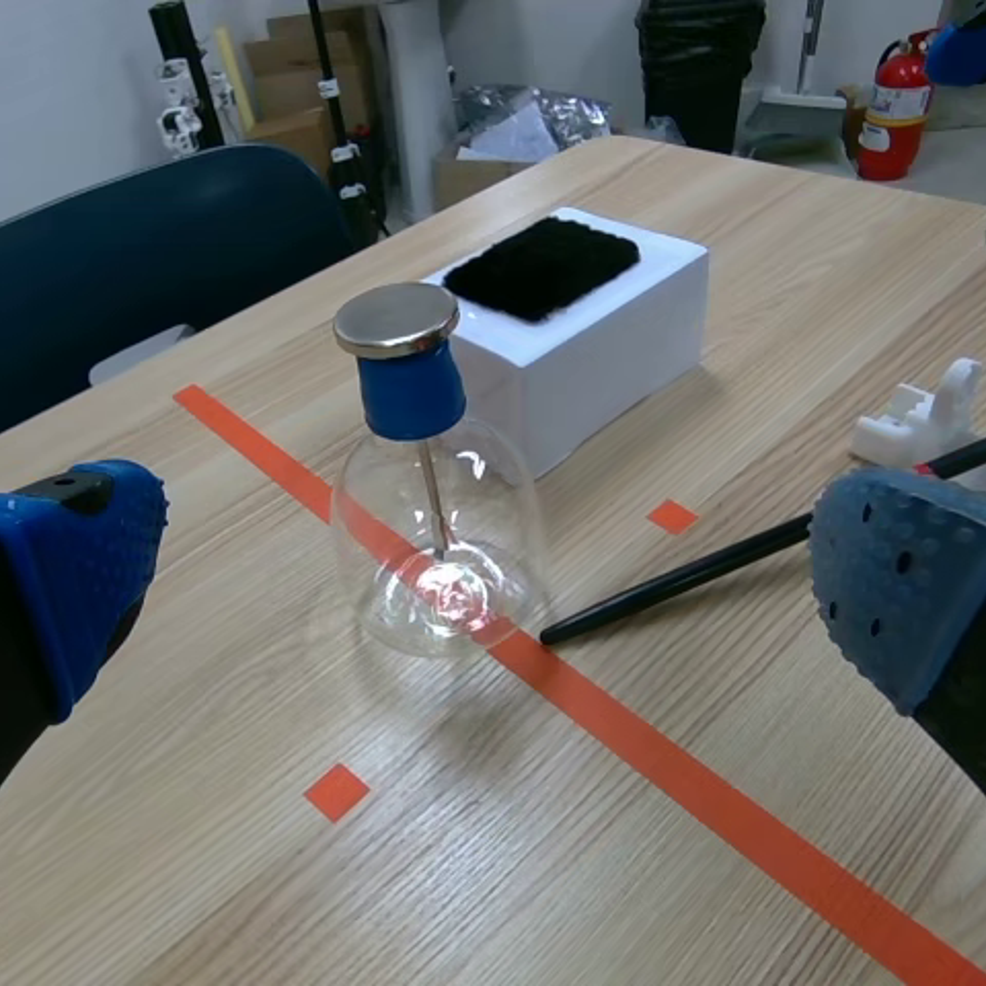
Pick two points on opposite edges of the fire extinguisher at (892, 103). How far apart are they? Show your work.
Physical span ≈ 16.2 cm
Edge pixels: (871, 98), (927, 112)
Apparent span = √((927 − 871)² + (112 − 98)²) = 58 px
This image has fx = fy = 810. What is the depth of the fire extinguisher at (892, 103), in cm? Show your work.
Distance from the camera = focal length × physical span / apparent span = 810 × 16.2 / 58 = 226.2 cm
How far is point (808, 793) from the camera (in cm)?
30.0
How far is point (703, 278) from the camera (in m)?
0.47
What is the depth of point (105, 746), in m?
0.36
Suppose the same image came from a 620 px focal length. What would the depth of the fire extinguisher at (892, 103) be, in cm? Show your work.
Distance from the camera = focal length × physical span / apparent span = 620 × 16.2 / 58 = 173.2 cm
